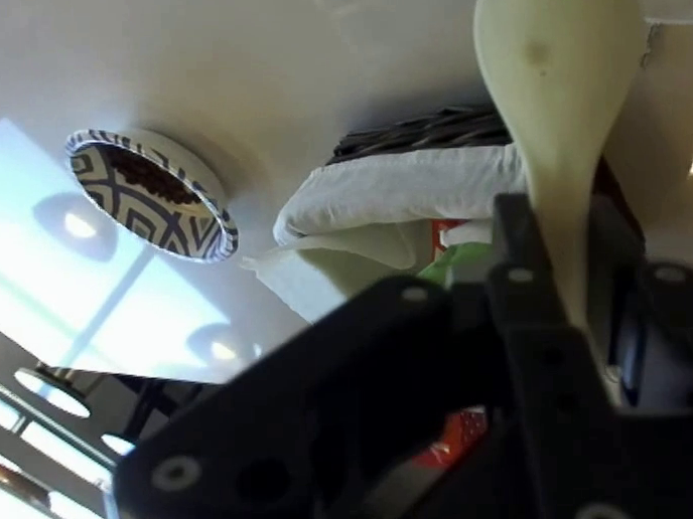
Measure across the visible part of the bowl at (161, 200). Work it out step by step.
Actual size ~ 14.6 cm
Edges: (71, 134), (238, 240)
Size in the image = sqrt((238 - 71)**2 + (240 - 134)**2) = 198 px
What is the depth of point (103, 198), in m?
0.61
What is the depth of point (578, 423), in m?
0.08
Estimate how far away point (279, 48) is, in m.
0.43
